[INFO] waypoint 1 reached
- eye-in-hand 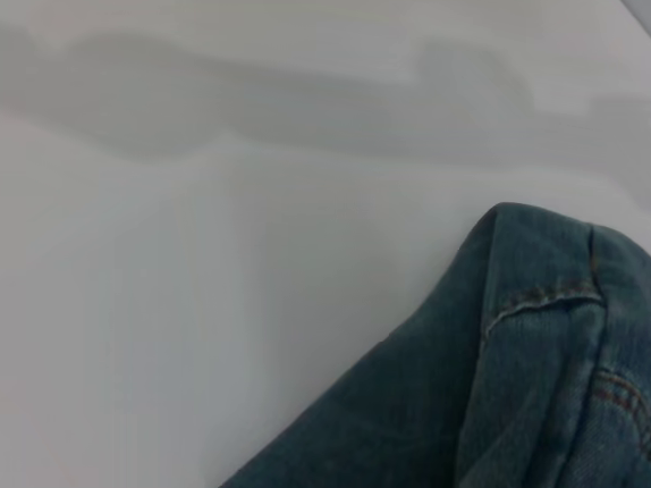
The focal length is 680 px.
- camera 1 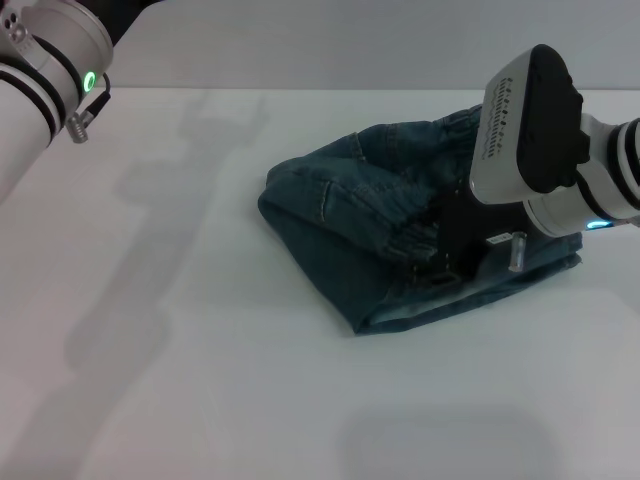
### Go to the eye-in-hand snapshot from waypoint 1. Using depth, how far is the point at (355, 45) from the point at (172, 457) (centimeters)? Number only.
26.4

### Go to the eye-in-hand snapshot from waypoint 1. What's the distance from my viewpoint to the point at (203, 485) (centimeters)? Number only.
24.2

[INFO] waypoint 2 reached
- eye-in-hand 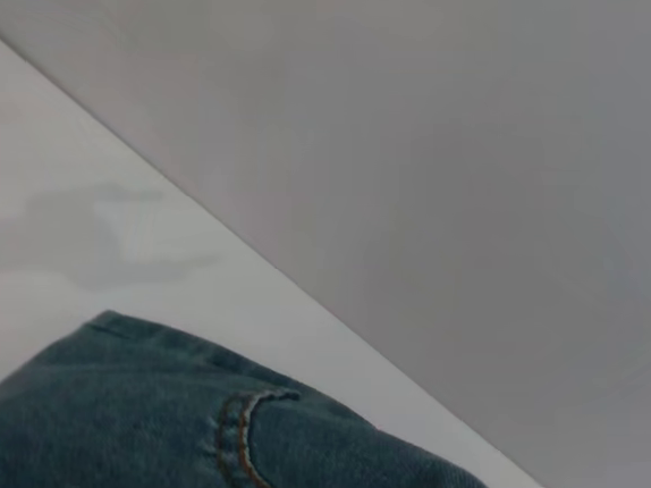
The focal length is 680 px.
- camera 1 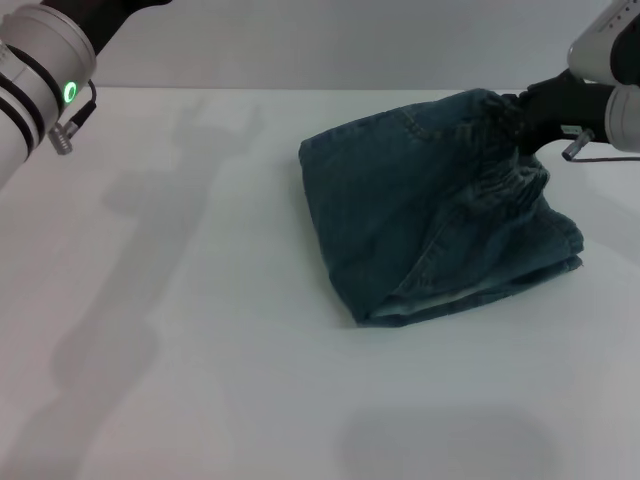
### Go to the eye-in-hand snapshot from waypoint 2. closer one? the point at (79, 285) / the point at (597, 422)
point at (597, 422)

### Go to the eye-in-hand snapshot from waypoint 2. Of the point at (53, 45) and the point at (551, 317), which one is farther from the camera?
point at (53, 45)

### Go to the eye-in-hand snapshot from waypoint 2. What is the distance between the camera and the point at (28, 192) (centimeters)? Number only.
43.7

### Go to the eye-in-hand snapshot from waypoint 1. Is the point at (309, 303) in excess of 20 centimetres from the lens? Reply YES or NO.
YES

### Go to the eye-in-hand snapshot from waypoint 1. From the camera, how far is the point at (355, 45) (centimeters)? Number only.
41.0

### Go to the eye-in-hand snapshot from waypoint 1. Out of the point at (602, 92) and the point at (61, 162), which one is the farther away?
point at (602, 92)

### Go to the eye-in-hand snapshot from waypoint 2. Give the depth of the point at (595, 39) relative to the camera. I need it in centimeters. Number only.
28.3

